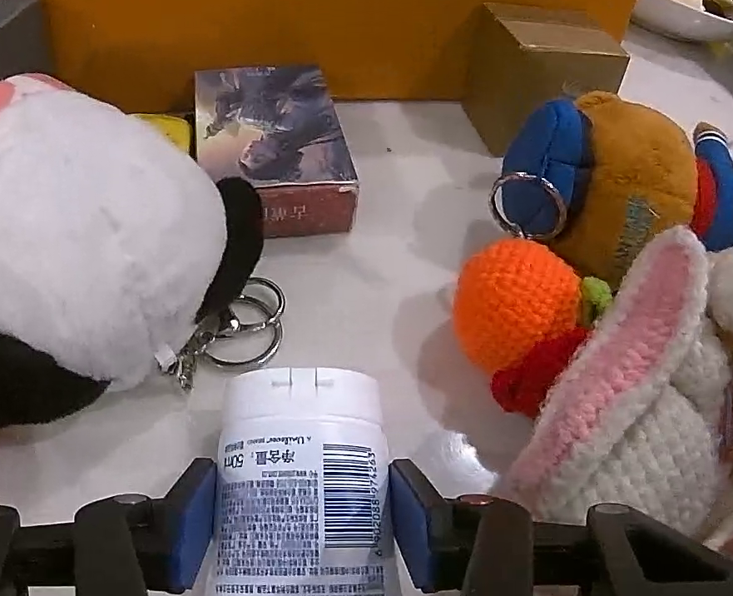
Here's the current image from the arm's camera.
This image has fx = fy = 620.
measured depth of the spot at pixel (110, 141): 150 millimetres
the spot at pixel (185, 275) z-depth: 154 millimetres
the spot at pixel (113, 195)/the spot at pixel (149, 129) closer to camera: The spot at pixel (113, 195)
